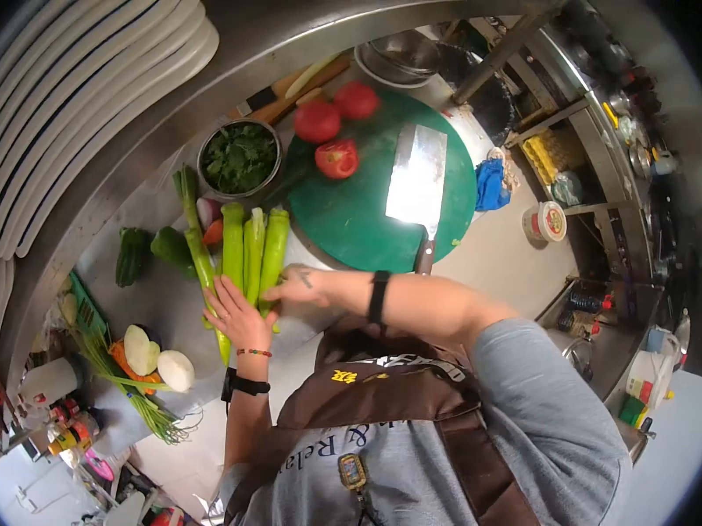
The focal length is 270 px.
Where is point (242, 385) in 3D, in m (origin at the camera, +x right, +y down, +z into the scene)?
(-0.184, 0.209, 0.400)

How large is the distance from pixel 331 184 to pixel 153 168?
0.430 metres

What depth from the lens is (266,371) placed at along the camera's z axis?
1.437 feet

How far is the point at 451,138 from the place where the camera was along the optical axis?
541 mm

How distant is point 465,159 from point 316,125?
334mm

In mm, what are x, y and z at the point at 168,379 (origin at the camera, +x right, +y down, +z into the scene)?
(-422, 270, 478)

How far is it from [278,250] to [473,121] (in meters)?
0.608

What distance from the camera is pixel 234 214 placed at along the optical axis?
446mm

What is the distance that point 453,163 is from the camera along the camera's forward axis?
0.538 m

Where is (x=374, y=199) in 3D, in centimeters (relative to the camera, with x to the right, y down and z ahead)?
(4.7, -12.5, 52.6)

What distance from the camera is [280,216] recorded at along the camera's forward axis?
516mm

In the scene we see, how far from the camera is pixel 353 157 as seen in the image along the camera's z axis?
0.488 meters

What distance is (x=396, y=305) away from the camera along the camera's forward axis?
0.326 metres

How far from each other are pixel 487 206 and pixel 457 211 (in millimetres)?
124

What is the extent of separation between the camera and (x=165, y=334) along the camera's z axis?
53.4cm

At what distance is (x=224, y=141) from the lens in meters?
0.472
